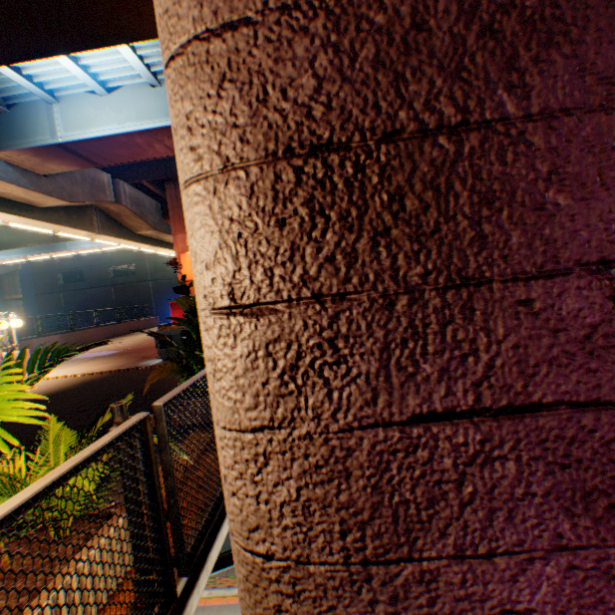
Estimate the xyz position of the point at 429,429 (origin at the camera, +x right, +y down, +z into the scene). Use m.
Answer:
(0.35, 0.35, 0.91)

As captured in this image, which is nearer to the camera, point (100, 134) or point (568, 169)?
point (568, 169)

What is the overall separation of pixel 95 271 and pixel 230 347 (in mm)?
52726

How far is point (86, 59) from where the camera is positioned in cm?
929

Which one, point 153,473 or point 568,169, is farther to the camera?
point 153,473

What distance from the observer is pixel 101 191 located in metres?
16.1

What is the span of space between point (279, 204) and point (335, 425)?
25.7 inches

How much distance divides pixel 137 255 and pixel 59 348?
47.5m

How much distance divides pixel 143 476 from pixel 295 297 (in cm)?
162

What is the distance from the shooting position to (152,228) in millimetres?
20742

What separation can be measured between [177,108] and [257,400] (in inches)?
37.0

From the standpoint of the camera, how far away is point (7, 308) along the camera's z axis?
112 ft

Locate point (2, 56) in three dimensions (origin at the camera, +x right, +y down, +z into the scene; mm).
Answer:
(-6610, -5451, 6982)

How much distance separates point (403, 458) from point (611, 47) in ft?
4.01

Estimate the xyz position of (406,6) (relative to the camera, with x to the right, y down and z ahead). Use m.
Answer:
(0.26, -0.80, 0.84)

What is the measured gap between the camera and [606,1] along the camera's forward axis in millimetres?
801

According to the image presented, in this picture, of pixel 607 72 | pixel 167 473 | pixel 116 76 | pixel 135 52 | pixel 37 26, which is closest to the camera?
pixel 607 72

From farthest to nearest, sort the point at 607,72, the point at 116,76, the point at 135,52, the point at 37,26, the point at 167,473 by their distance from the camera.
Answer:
the point at 116,76, the point at 135,52, the point at 37,26, the point at 167,473, the point at 607,72

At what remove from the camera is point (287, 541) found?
0.99 meters

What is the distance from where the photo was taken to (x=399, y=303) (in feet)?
2.92

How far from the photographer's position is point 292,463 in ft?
3.15

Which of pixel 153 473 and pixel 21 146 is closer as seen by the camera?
pixel 153 473

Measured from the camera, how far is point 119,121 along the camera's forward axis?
34.5ft
